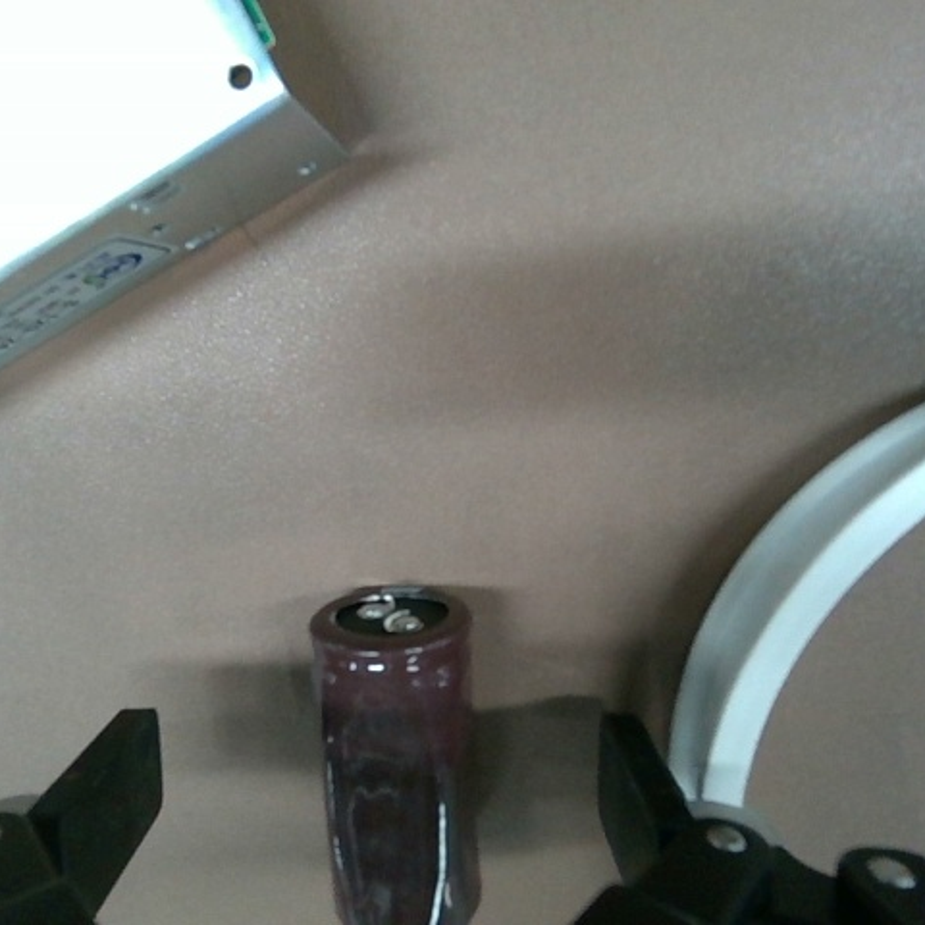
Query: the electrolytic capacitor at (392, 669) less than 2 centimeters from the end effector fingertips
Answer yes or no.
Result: No.
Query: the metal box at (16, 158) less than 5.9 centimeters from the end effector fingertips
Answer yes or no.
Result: No.
